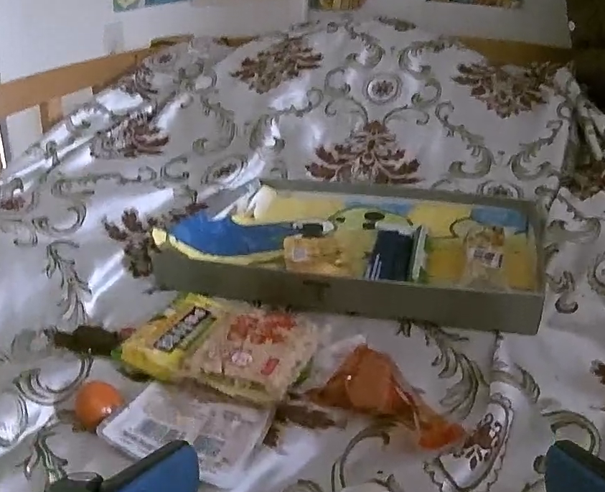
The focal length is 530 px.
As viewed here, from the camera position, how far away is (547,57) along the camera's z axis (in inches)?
44.80

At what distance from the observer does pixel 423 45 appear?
93.3cm

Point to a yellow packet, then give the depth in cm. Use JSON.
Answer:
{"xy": [169, 338], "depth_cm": 39.5}

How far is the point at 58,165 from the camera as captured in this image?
0.672 meters

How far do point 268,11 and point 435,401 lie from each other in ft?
3.936

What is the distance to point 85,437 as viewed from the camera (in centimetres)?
31.0

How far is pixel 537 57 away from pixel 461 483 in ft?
3.801

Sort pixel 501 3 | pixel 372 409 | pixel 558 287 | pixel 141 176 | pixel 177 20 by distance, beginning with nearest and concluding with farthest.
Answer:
pixel 372 409
pixel 558 287
pixel 141 176
pixel 501 3
pixel 177 20

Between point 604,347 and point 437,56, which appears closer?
point 604,347

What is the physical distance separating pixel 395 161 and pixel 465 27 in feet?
2.202

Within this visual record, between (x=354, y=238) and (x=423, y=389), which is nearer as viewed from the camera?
(x=423, y=389)

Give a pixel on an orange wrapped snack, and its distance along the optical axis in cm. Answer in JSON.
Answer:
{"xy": [380, 387], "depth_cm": 34.1}

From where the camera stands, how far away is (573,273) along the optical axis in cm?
46.8

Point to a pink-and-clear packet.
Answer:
(258,356)

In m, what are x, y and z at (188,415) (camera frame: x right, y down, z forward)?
(-0.078, 0.110, 0.341)

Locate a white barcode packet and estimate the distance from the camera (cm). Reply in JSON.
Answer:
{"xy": [190, 428], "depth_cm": 33.0}

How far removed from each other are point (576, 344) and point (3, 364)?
1.495ft

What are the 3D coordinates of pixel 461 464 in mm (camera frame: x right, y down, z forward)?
(85, 118, 265)

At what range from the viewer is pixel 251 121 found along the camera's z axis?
82.4 cm

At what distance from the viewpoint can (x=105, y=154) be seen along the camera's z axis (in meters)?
0.745

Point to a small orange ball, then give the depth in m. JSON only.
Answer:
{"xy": [97, 401], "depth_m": 0.321}

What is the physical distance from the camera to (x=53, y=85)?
883 millimetres

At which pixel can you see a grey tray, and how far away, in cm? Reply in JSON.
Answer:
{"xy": [344, 296], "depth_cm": 43.7}
